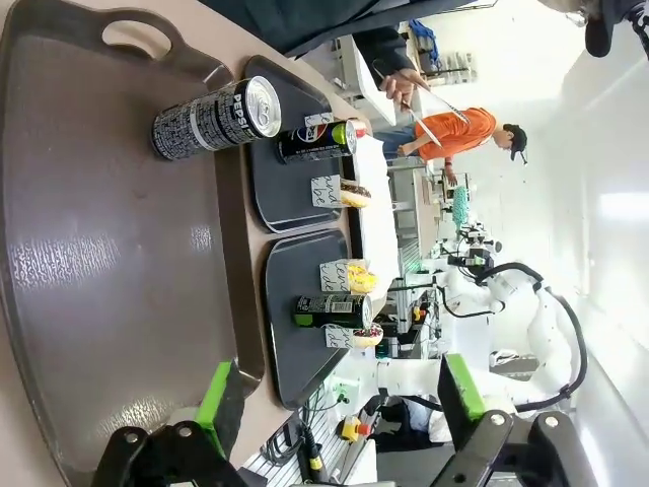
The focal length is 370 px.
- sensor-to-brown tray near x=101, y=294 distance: 0.8 feet
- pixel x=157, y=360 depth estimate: 1.0 feet
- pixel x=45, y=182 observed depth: 0.7 feet
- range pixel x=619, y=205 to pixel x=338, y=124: 9.7 feet
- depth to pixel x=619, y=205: 7.5 feet
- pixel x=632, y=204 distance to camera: 6.8 feet
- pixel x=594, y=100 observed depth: 7.7 feet
